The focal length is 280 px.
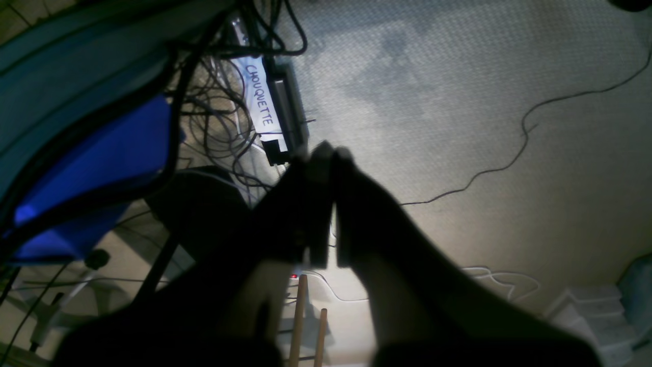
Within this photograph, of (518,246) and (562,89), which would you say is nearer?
(562,89)

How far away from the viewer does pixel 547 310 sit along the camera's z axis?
1.276m

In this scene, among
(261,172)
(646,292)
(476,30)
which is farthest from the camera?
(646,292)

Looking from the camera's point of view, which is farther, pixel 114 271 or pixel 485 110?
pixel 114 271

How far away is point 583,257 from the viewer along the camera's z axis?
1.049 metres

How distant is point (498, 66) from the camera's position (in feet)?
2.089

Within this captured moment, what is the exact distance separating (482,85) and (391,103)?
0.709 feet

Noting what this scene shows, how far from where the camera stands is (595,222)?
0.937 m

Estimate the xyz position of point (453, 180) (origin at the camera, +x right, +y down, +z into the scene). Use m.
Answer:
(0.376, -0.011, 0.830)

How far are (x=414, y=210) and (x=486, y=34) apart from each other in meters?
0.509

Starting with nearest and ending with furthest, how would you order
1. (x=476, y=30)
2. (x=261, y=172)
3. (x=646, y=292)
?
(x=476, y=30)
(x=261, y=172)
(x=646, y=292)

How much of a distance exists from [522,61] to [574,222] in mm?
646

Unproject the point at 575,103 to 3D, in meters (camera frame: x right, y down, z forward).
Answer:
(0.622, -0.200, 0.689)

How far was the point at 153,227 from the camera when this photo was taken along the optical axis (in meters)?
0.955

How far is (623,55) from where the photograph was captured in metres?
0.622

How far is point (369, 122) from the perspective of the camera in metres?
0.717

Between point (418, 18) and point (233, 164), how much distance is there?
22.62 inches

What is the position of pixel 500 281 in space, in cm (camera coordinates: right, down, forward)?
(71.1, 39.6, 113.3)

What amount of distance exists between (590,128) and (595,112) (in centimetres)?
4.7

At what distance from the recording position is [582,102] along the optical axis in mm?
687

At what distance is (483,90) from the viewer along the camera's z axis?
67.1cm

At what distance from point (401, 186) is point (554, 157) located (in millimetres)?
434

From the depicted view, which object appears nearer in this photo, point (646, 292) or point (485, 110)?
point (485, 110)
